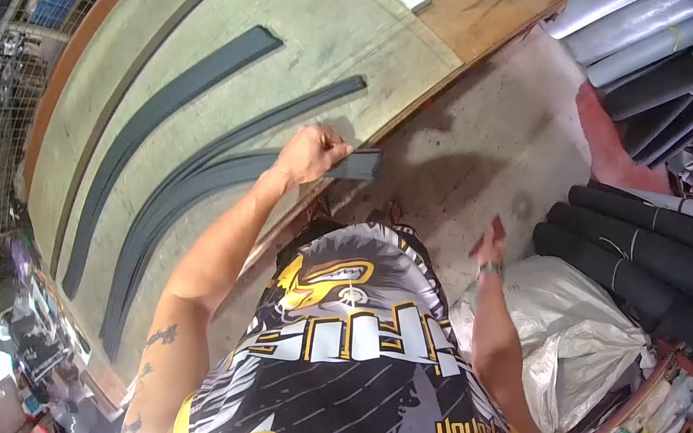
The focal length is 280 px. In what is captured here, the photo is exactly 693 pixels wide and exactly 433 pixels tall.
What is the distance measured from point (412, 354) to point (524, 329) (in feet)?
3.05

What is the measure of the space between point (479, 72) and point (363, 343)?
1469mm

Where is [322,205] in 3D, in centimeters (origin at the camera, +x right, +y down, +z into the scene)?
(-11.4, -5.5, 133.7)

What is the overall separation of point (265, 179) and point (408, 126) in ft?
3.41

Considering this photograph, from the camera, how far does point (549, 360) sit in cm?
63.7

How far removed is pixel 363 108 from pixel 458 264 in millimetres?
1141

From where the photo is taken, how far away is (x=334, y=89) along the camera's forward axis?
0.46 meters

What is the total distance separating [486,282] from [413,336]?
367 millimetres

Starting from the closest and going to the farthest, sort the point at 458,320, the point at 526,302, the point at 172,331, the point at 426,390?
1. the point at 426,390
2. the point at 172,331
3. the point at 526,302
4. the point at 458,320

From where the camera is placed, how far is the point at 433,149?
126.7cm

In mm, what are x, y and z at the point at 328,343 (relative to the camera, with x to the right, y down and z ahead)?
(-16, 111, 222)

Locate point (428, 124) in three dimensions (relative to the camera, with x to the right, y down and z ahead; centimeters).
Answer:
(39.6, -45.1, 125.0)

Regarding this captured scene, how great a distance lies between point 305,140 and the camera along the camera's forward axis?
38.8 cm

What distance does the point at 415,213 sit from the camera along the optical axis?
1314mm

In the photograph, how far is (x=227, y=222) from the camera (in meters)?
0.34

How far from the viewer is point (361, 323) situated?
241 mm

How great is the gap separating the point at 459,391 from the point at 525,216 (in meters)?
1.41

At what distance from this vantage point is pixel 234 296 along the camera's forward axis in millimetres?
1364

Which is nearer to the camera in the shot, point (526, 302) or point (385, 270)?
point (385, 270)

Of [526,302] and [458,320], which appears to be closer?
[526,302]

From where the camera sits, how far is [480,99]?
3.995 feet

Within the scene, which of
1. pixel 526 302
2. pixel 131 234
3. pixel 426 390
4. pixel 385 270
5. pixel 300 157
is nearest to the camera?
pixel 426 390

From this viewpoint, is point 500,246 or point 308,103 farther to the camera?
point 500,246
